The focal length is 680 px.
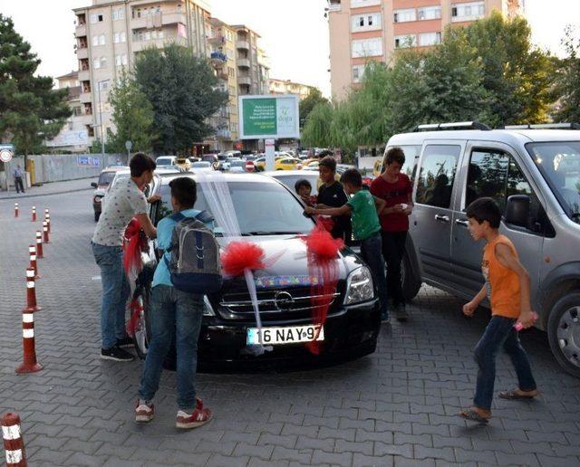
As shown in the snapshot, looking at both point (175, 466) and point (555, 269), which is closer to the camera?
point (175, 466)

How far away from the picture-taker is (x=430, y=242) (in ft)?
24.9

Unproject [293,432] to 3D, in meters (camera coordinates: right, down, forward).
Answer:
(0.02, 1.32, 4.48)

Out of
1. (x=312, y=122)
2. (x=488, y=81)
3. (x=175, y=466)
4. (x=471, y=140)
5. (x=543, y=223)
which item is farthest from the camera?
(x=312, y=122)

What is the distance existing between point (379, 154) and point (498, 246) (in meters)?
51.8

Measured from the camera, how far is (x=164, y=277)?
4570mm

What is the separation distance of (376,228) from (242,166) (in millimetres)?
41037

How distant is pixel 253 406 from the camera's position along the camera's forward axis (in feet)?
16.3

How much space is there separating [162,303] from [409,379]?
2203 mm

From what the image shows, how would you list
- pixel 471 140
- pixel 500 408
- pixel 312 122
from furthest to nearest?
1. pixel 312 122
2. pixel 471 140
3. pixel 500 408

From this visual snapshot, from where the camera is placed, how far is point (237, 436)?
441 centimetres

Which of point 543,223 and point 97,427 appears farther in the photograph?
point 543,223

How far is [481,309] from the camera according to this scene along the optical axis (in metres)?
7.92

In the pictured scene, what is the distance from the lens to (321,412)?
4824 millimetres

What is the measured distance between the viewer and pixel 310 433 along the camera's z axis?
445cm

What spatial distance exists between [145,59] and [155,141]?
8272 mm

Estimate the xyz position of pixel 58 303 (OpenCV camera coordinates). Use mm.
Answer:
(-3099, 940, 9039)

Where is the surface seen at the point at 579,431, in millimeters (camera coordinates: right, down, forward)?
(1899, 1299, 4430)

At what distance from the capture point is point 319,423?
15.2 feet

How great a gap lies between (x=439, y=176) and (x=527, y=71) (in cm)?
4776

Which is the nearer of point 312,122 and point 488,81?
point 488,81

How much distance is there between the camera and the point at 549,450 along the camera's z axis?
4.14 meters

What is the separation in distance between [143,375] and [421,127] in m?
5.51
